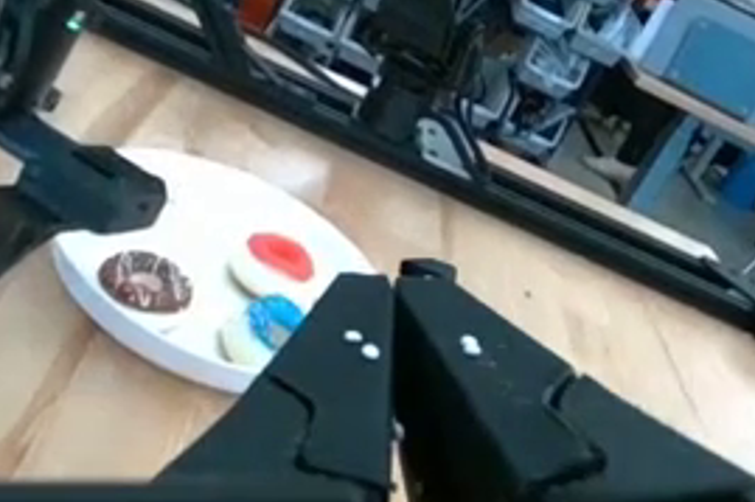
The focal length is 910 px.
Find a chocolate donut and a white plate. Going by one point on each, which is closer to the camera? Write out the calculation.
Chocolate donut: at (141, 279), depth: about 44.4 cm
White plate: at (223, 206), depth: about 54.6 cm
Comparison: 44.4 < 54.6
Answer: chocolate donut
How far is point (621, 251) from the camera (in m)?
0.759
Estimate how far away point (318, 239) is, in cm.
54.7
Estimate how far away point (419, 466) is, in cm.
8.7
